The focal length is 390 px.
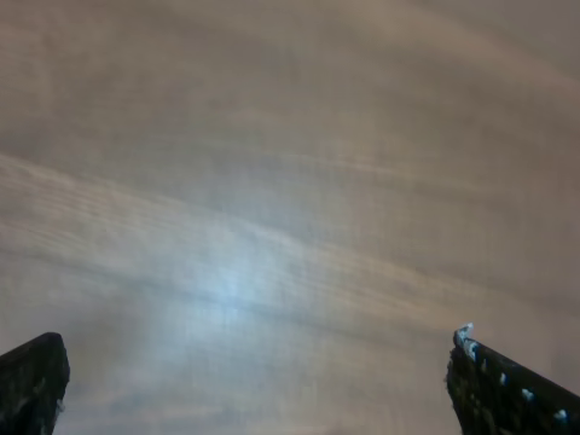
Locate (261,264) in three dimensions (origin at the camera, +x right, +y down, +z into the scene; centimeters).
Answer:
(-2.7, 4.3, 36.7)

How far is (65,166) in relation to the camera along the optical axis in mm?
328

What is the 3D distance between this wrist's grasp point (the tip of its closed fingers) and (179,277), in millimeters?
259

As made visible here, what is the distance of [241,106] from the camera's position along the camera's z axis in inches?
15.93

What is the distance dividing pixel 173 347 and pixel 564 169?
1.800ft

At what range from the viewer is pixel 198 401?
31.7cm

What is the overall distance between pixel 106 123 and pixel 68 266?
0.134 metres

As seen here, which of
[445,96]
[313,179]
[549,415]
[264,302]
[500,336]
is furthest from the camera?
[445,96]

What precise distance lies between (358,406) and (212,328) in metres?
0.154

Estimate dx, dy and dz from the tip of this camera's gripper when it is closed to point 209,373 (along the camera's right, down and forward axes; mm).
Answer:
(-60, 98, 230)

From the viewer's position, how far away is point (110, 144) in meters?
0.347

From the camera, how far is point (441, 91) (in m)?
0.512

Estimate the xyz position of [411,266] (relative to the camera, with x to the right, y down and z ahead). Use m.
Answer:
(0.127, 0.052, 0.424)

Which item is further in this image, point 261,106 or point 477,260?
point 477,260

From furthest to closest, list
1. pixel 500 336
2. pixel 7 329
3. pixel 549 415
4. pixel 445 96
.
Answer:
1. pixel 445 96
2. pixel 500 336
3. pixel 7 329
4. pixel 549 415

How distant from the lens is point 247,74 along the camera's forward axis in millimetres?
418

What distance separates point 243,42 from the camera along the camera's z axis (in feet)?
1.404

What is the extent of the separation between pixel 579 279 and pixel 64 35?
639mm

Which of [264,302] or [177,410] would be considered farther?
[264,302]

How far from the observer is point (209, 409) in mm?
318

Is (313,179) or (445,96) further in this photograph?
(445,96)

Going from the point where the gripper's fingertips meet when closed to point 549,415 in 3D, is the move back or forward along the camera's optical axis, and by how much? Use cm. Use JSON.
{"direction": "back", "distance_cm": 2.8}

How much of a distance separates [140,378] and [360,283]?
22.0 cm

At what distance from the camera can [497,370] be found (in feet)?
0.263

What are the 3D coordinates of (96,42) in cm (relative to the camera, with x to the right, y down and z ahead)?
(-18.9, -17.0, 36.8)

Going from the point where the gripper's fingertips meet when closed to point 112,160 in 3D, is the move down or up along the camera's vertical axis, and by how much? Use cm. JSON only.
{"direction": "up", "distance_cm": 8.6}

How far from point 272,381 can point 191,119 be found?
25.7cm
